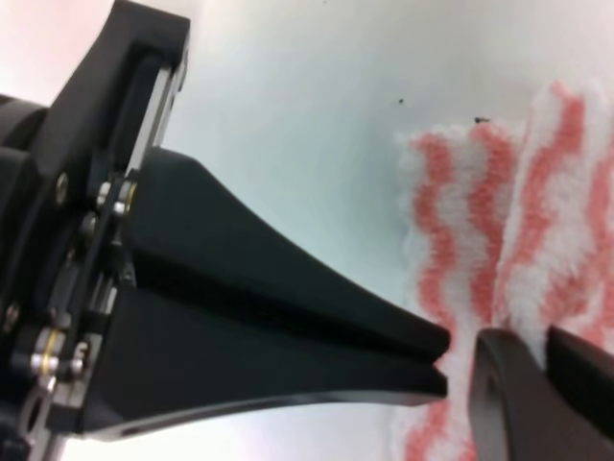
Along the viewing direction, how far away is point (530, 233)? 4.4 inches
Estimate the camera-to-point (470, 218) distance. 5.4 inches
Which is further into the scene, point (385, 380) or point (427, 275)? Point (427, 275)
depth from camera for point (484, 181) 5.3 inches
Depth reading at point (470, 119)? 5.6 inches
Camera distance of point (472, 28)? 5.7 inches
